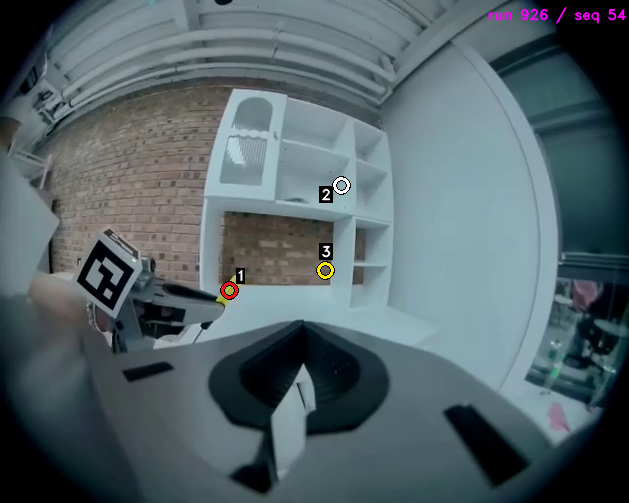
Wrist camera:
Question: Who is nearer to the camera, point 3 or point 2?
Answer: point 2

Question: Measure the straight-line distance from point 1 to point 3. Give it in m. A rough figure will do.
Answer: 0.84

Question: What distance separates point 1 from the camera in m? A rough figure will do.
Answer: 0.20

